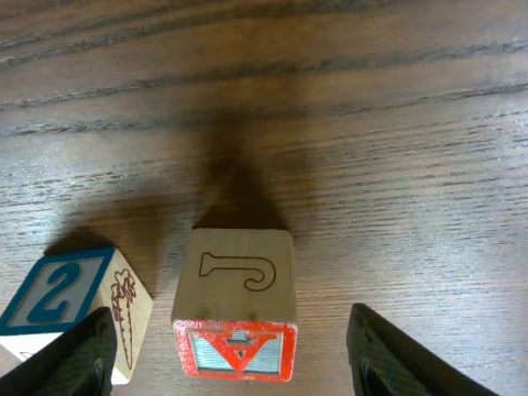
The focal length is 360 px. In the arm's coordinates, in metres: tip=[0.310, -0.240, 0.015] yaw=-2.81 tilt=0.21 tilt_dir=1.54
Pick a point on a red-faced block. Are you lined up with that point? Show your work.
Red-faced block: at (235, 276)
Spot straight below the gripper: (230, 325)
Gap right in the image ≈ 0.000 m
Gap up in the image ≈ 0.014 m
Image right, in the arm's axes = (cos(yaw), sin(yaw)) = (cos(-2.81), sin(-2.81)) = (-0.946, -0.326)
Image up, in the arm's axes = (-sin(yaw), cos(yaw)) = (0.326, -0.946)
Move = gap right · image right + gap up · image up = 0.000 · (-0.946, -0.326) + 0.014 · (0.326, -0.946) = (0.005, -0.013) m
Target = tip + move = (0.310, -0.240) + (0.005, -0.013) = (0.315, -0.253) m
Distance to move = √(0.005² + (-0.013)²) = 0.014 m
Lined up (within 0.02 m)? 0.014 < 0.02, so yes
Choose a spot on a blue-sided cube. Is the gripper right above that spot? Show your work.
Blue-sided cube: at (63, 308)
Spot straight below the gripper: (230, 325)
Gap right in the image ≈ -0.046 m
Gap up in the image ≈ 0.001 m
Image right, in the arm's axes = (cos(yaw), sin(yaw)) = (cos(-2.81), sin(-2.81)) = (-0.946, -0.326)
Image up, in the arm's axes = (-sin(yaw), cos(yaw)) = (0.326, -0.946)
Move = gap right · image right + gap up · image up = -0.046 · (-0.946, -0.326) + 0.001 · (0.326, -0.946) = (0.044, 0.014) m
Target = tip + move = (0.310, -0.240) + (0.044, 0.014) = (0.354, -0.226) m
Distance to move = √(0.044² + 0.014²) = 0.046 m
Lined up (within 0.02 m)? 0.046 ≥ 0.02, so no
